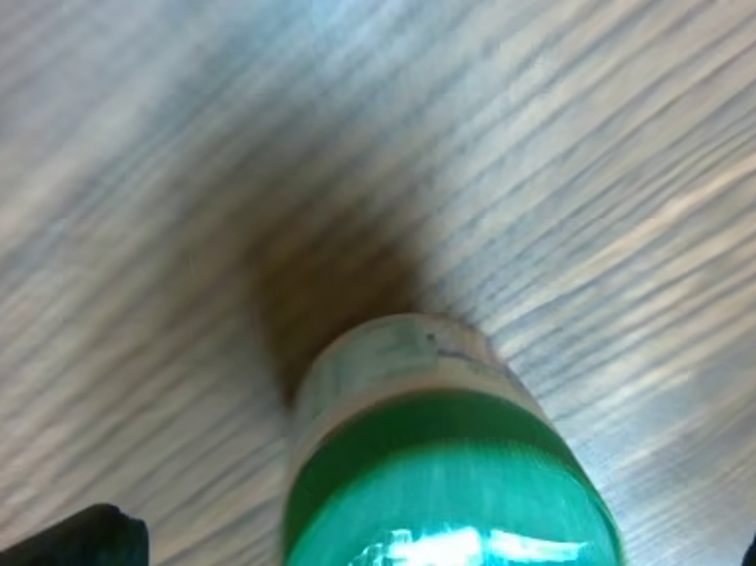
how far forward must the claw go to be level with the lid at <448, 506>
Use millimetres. 13
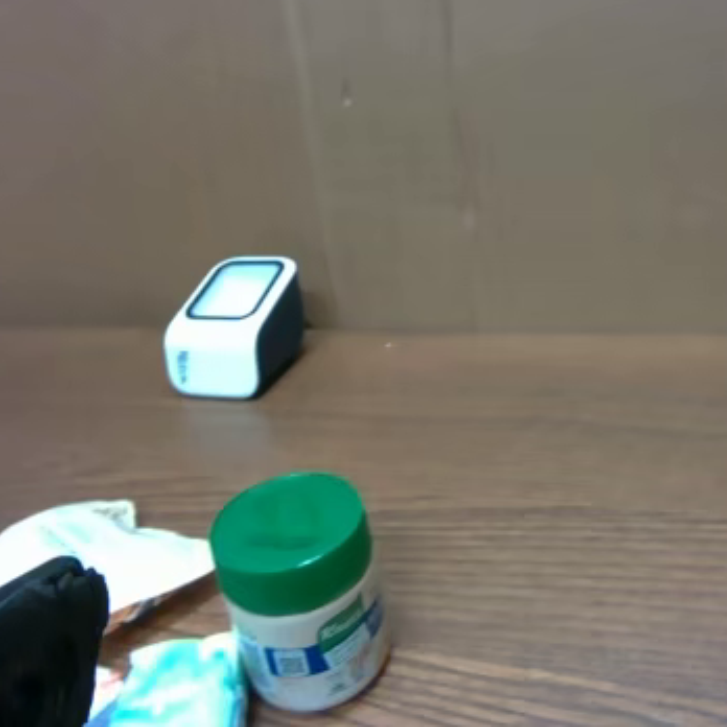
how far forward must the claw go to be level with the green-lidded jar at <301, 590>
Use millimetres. 128
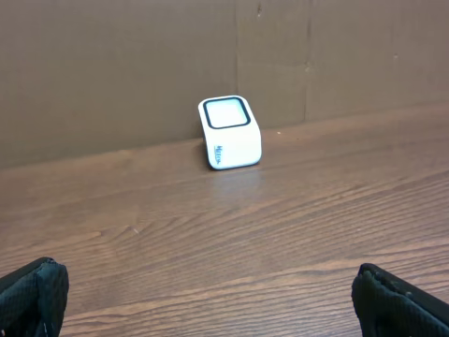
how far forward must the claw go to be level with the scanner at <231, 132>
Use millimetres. 396
